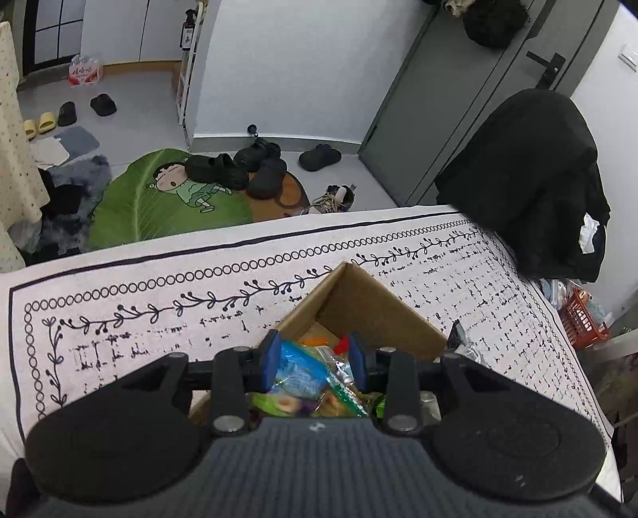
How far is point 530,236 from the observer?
445 mm

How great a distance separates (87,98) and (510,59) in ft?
6.885

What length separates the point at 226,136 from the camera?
43.67 inches

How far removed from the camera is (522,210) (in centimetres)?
44.9

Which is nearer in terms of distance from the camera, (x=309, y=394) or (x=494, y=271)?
(x=309, y=394)

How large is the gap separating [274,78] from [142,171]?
2.049ft

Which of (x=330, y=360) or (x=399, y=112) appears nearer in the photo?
(x=330, y=360)

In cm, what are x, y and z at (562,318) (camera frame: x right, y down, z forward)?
(53.2, 11.3, 46.5)

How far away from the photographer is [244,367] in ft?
0.333

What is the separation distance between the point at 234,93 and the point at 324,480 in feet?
3.995

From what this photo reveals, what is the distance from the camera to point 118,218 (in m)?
0.772

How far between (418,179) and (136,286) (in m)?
1.229

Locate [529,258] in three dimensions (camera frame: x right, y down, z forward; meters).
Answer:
(0.402, -0.015, 0.451)

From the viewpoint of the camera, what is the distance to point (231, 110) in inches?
40.88

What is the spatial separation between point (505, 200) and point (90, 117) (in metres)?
1.721

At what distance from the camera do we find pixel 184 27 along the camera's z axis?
877 mm

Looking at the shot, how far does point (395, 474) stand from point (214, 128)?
1.271 metres

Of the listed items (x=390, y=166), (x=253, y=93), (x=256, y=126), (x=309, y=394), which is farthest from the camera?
(x=390, y=166)

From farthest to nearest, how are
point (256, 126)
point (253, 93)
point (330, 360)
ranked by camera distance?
1. point (256, 126)
2. point (253, 93)
3. point (330, 360)

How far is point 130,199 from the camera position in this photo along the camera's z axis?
83.5 cm

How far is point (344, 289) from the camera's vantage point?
0.262 m

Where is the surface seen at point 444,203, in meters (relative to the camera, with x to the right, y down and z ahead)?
(0.283, -0.137, 0.603)

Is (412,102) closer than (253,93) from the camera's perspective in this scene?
No
